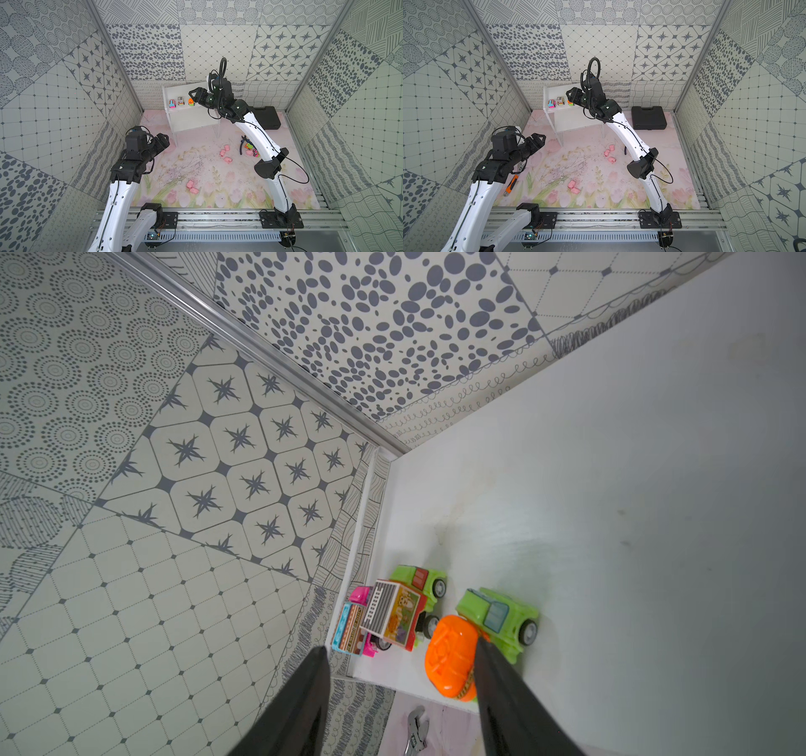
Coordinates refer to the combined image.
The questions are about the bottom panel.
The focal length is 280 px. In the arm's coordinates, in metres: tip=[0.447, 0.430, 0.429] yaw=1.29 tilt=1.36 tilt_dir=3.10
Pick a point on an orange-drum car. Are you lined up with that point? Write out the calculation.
Orange-drum car: at (453, 657)
Going straight down, the gripper lands at: (469, 683)
Offset right in the image ≈ -0.005 m
Offset up in the image ≈ 0.009 m
Image right, in the arm's axes = (cos(yaw), sin(yaw)) = (cos(1.29), sin(1.29)) = (0.277, 0.961)
Image up, in the arm's axes = (-sin(yaw), cos(yaw)) = (-0.961, 0.277)
Move = offset right × image right + offset up × image up = -0.005 × (0.277, 0.961) + 0.009 × (-0.961, 0.277) = (-0.010, -0.002) m
Target = tip + move = (0.447, 0.430) + (-0.010, -0.002) = (0.437, 0.428) m
Length of the move = √((-0.010)² + (-0.002)²) = 0.010 m
Lined up (within 0.02 m)? 0.010 < 0.02, so yes
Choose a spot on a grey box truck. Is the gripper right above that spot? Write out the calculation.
Grey box truck: at (392, 618)
Going straight down, the gripper lands at: (469, 683)
Offset right in the image ≈ -0.041 m
Offset up in the image ≈ 0.036 m
Image right, in the arm's axes = (cos(yaw), sin(yaw)) = (cos(1.29), sin(1.29)) = (0.277, 0.961)
Image up, in the arm's axes = (-sin(yaw), cos(yaw)) = (-0.961, 0.277)
Move = offset right × image right + offset up × image up = -0.041 × (0.277, 0.961) + 0.036 × (-0.961, 0.277) = (-0.046, -0.029) m
Target = tip + move = (0.447, 0.430) + (-0.046, -0.029) = (0.401, 0.401) m
Length of the move = √((-0.046)² + (-0.029)²) = 0.054 m
Lined up (within 0.02 m)? 0.054 ≥ 0.02, so no
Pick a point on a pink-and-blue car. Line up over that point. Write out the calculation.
Pink-and-blue car: at (350, 634)
Going straight down, the gripper lands at: (469, 683)
Offset right in the image ≈ -0.087 m
Offset up in the image ≈ 0.042 m
Image right, in the arm's axes = (cos(yaw), sin(yaw)) = (cos(1.29), sin(1.29)) = (0.277, 0.961)
Image up, in the arm's axes = (-sin(yaw), cos(yaw)) = (-0.961, 0.277)
Move = offset right × image right + offset up × image up = -0.087 × (0.277, 0.961) + 0.042 × (-0.961, 0.277) = (-0.064, -0.072) m
Target = tip + move = (0.447, 0.430) + (-0.064, -0.072) = (0.383, 0.358) m
Length of the move = √((-0.064)² + (-0.072)²) = 0.096 m
Already lined up (within 0.02 m)? 0.096 ≥ 0.02, so no
